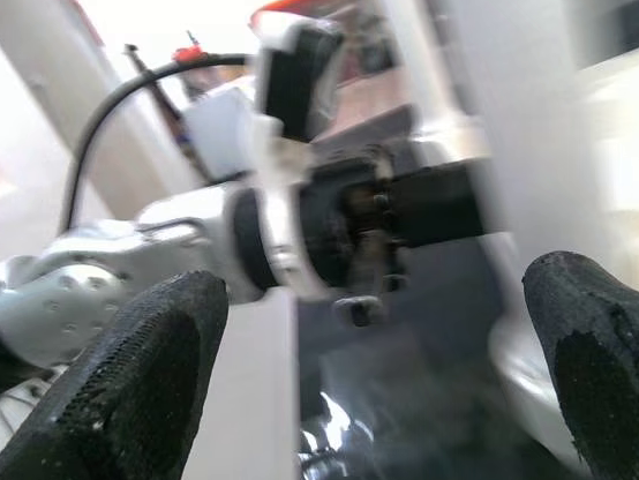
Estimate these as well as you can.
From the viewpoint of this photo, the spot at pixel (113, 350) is 2.7 in away.
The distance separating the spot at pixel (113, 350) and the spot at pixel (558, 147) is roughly 4.8 in.
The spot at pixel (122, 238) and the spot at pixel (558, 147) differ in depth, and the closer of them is the spot at pixel (558, 147).
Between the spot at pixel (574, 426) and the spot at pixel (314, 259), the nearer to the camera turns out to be the spot at pixel (574, 426).
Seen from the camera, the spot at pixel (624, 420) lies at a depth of 2.6 in.
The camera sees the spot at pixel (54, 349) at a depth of 8.4 in.
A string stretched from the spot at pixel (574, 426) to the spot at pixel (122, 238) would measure 7.4 in.
